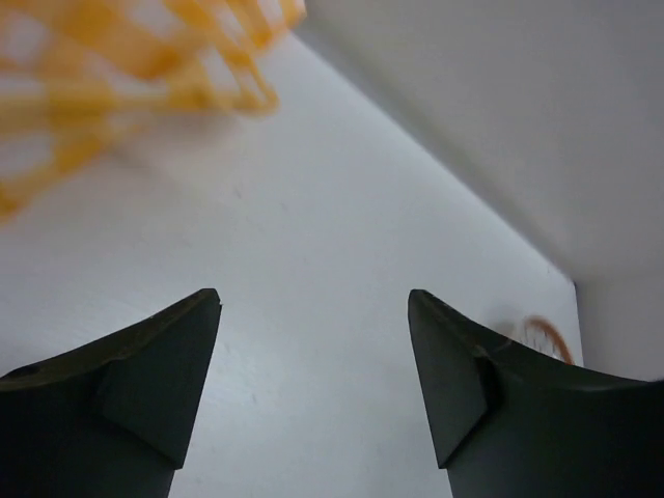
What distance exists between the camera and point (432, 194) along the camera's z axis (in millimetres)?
519

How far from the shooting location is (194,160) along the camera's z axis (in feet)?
0.99

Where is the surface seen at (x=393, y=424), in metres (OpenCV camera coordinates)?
(0.054, 0.154, 0.366)

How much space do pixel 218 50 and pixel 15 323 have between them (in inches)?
9.84

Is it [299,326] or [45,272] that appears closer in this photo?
[45,272]

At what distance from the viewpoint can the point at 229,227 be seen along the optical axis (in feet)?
1.01

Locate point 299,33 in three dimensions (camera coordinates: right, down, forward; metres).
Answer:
(-0.038, -0.240, 0.437)

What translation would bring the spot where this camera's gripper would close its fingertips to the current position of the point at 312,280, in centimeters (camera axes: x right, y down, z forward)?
(-1.3, 0.6, 19.7)

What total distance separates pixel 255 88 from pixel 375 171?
0.16 meters

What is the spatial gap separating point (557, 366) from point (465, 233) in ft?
1.60

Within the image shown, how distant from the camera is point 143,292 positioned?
0.26 metres

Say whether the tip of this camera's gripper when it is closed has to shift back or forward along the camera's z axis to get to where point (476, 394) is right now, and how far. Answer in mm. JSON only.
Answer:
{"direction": "back", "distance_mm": 64}

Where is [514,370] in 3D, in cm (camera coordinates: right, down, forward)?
(3.4, 2.2, 7.6)

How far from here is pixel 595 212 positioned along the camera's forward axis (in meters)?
0.62

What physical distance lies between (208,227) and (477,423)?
0.826ft

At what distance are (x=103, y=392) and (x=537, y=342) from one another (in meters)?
0.60

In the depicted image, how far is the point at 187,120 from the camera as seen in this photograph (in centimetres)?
30.5

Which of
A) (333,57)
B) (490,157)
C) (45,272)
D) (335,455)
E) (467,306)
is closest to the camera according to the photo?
(45,272)

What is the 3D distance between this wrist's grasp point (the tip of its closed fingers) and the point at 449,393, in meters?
0.06

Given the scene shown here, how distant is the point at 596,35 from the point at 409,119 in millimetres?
213

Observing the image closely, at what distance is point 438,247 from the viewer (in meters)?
0.49

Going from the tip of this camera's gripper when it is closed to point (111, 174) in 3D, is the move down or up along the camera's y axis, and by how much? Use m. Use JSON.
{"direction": "up", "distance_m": 0.068}

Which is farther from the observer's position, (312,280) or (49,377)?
(312,280)

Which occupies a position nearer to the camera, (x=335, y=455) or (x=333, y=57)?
(x=335, y=455)

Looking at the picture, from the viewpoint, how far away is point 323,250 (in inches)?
14.32

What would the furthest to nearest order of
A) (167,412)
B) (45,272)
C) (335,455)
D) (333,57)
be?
(333,57) → (335,455) → (45,272) → (167,412)

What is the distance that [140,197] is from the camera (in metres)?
0.27
